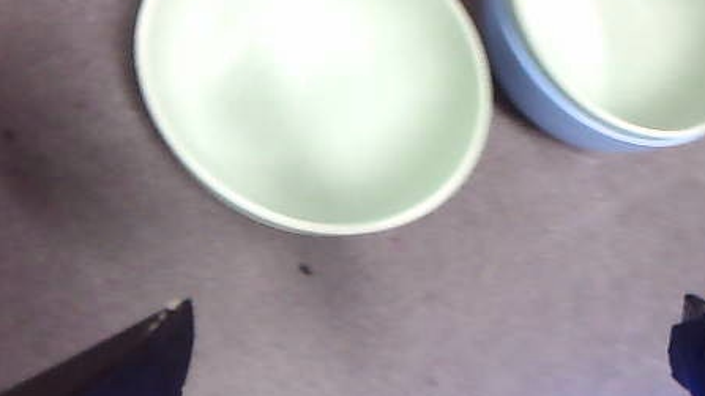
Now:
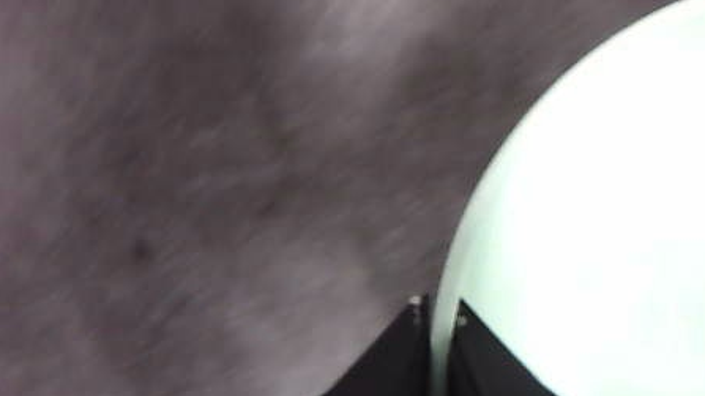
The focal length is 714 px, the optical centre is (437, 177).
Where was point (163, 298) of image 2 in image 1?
[29, 156]
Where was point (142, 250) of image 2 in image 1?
[11, 131]
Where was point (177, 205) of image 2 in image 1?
[28, 105]
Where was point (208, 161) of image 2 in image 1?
[44, 80]
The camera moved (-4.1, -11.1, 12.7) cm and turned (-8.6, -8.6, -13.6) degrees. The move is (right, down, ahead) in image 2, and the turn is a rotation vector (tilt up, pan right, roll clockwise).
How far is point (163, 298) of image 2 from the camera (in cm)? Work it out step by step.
Match in image 1: (29, 156)
Lens distortion: small
Without the rotation = (29, 156) rotated by (8.6, 8.6, 13.6) degrees = (180, -26)
Disparity in y = -26 - 298 = -324 px
Pixels from centre = -26 - 177 = -203 px
Depth = (focal length × move down - pixels from centre × move ahead) / disparity = (714 × (-11.1) - (-203) × 12.7) / (-324) = (-7925.4 - (-2578.1)) / (-324) = -5347.3 / (-324) = 16.5 cm
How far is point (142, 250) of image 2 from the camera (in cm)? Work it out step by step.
Match in image 1: (11, 131)
Lens distortion: small
Without the rotation = (11, 131) rotated by (8.6, 8.6, 13.6) degrees = (168, -54)
Disparity in y = -54 - 250 = -304 px
Pixels from centre = -54 - 177 = -231 px
Depth = (focal length × move down - pixels from centre × move ahead) / disparity = (714 × (-11.1) - (-231) × 12.7) / (-304) = (-7925.4 - (-2933.7)) / (-304) = -4991.7 / (-304) = 16.4 cm
